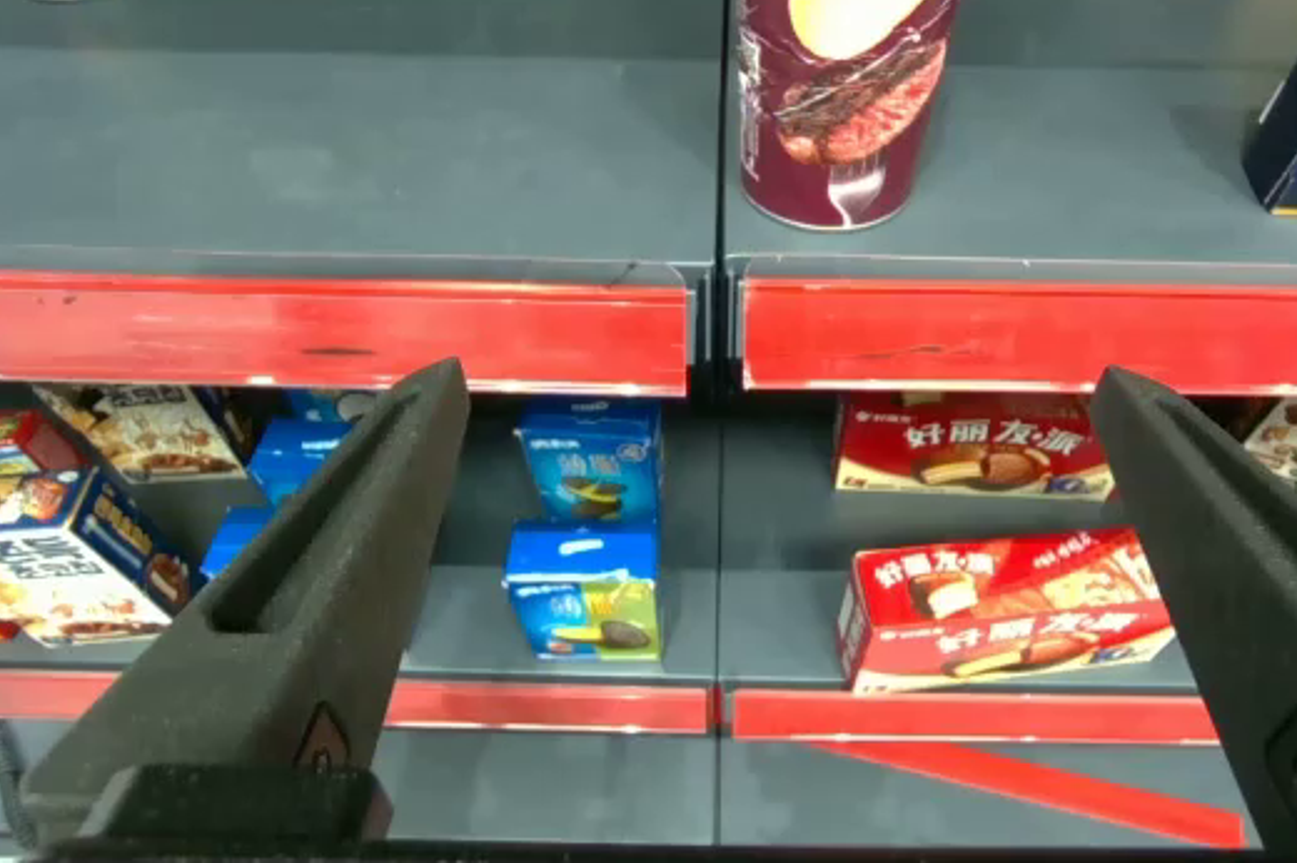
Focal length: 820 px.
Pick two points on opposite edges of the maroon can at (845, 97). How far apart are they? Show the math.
Actual size ≈ 6.1 cm
Edges: (742, 97), (931, 97)
Apparent size = 931 − 742 = 189 px
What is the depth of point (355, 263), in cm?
29.2
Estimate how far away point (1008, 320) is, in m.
0.282
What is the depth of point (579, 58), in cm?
37.5
